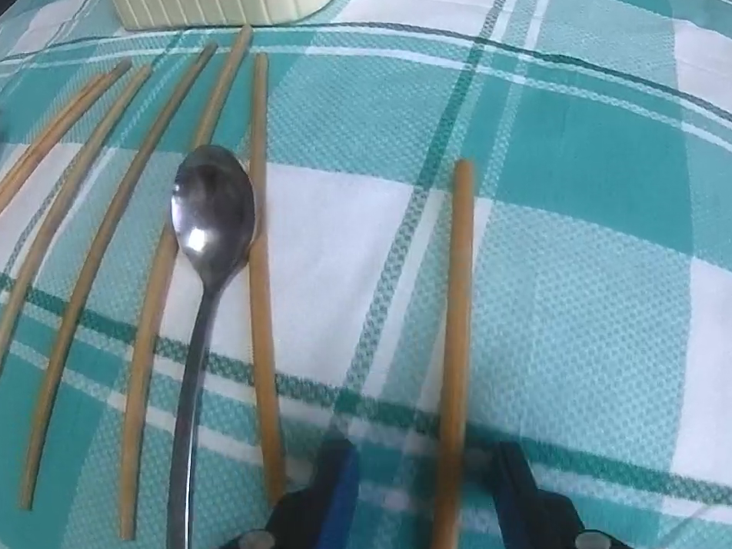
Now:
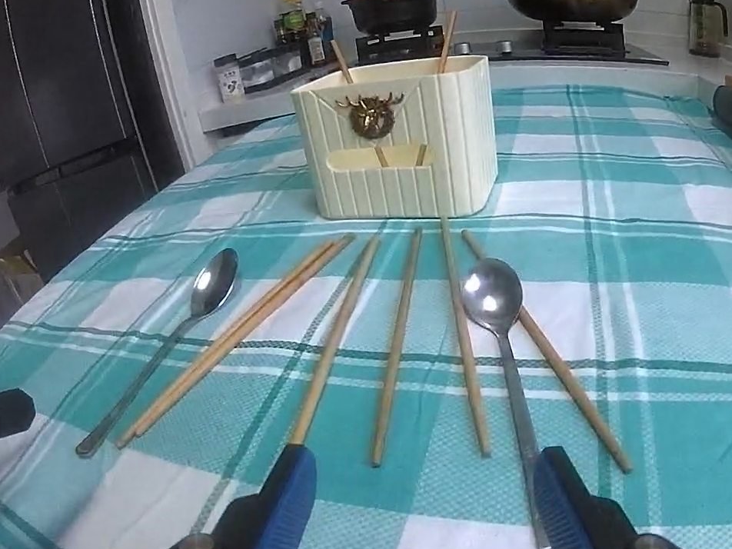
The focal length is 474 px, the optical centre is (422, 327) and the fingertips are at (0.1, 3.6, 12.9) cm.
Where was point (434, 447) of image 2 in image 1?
[79, 501]
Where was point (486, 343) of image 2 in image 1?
[185, 308]
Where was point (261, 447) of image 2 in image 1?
out of view
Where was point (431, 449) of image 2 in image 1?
[76, 503]
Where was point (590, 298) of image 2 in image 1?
[397, 227]
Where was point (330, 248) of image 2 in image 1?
[94, 88]
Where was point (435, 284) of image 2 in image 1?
[173, 161]
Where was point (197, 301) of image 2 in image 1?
out of view
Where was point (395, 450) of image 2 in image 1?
[45, 494]
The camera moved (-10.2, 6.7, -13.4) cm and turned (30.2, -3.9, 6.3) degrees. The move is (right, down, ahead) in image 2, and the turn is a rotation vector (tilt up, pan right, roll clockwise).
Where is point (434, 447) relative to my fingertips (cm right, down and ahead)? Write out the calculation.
Match in image 1: (79, 501)
Lens distortion: too large to triangulate
Estimated depth ≈ 21.1 cm
Right of the camera ≈ 0.6 cm
Down from the camera ≈ 5.5 cm
From the fingertips = (right, down, depth) - fingertips = (0.6, 5.5, 21.1) - (0.1, 3.6, 12.9) = (0.5, 1.9, 8.2) cm
Between the fingers? no
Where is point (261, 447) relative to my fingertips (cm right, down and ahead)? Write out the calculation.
Match in image 1: out of view, so can't triangulate
Estimated depth ≈ 22.2 cm
Right of the camera ≈ -8.1 cm
Down from the camera ≈ 6.0 cm
From the fingertips = (right, down, depth) - fingertips = (-8.1, 6.0, 22.2) - (0.1, 3.6, 12.9) = (-8.2, 2.4, 9.3) cm
Between the fingers? no
